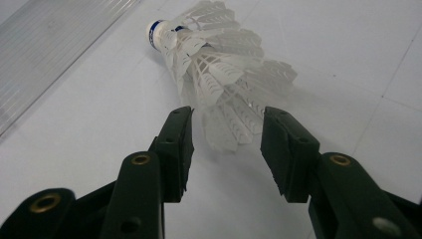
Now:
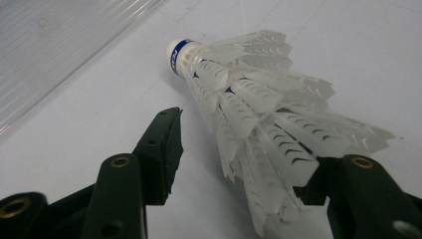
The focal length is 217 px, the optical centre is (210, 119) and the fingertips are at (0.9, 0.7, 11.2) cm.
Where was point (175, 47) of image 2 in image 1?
[151, 27]
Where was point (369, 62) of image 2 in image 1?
[313, 22]
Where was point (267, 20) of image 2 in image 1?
out of view
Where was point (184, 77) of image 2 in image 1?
[160, 50]
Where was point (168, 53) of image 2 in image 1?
[147, 32]
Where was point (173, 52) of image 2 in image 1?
[150, 31]
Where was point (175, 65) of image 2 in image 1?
[153, 41]
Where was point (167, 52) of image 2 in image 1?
[146, 32]
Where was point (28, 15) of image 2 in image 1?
[39, 19]
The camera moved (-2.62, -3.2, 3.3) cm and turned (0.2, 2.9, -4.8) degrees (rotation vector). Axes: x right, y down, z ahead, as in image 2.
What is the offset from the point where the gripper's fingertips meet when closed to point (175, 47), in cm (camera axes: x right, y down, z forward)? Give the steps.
In image 1: (151, 27)
Lens distortion: small
Corrected for the turn = (151, 27) rotated by (-0.2, -2.9, 4.8) degrees = (147, 21)
Shift in x = 147 - 175 = -28 px
Pixels from centre = 147 - 210 = -63 px
Depth = (focal length × move right - pixels from centre × move ahead) / shift = (217 × (-2.62) - (-63) × 3.3) / (-28) = (-568.54 - (-207.9)) / (-28) = -360.64 / (-28) = 12.9 cm
Right of the camera = (x - centre x) × depth / focal length = (175 - 210) × 12.9 / 217 = -2.1 cm
Down from the camera = (y - centre y) × depth / focal length = (47 - 119) × 12.9 / 217 = -4.3 cm
From the fingertips = (right, down, depth) - fingertips = (-2.1, -4.3, 12.9) - (0.9, 0.7, 11.2) = (-3.0, -5.0, 1.7) cm
Would the fingertips close on that exact spot? no
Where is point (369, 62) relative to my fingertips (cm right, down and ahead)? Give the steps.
In image 1: (313, 22)
Lens distortion: small
Corrected for the turn = (313, 22) rotated by (-0.2, -2.9, 4.8) degrees = (307, 33)
Shift in x = 307 - 369 = -62 px
Pixels from centre = 307 - 210 = 97 px
Depth = (focal length × move right - pixels from centre × move ahead) / shift = (217 × (-2.62) - 97 × 3.3) / (-62) = (-568.54 - 320.1) / (-62) = -888.64 / (-62) = 14.3 cm
Right of the camera = (x - centre x) × depth / focal length = (369 - 210) × 14.3 / 217 = 10.5 cm
Down from the camera = (y - centre y) × depth / focal length = (62 - 119) × 14.3 / 217 = -3.8 cm
From the fingertips = (right, down, depth) - fingertips = (10.5, -3.8, 14.3) - (0.9, 0.7, 11.2) = (9.6, -4.5, 3.1) cm
Would the fingertips close on that exact spot? no
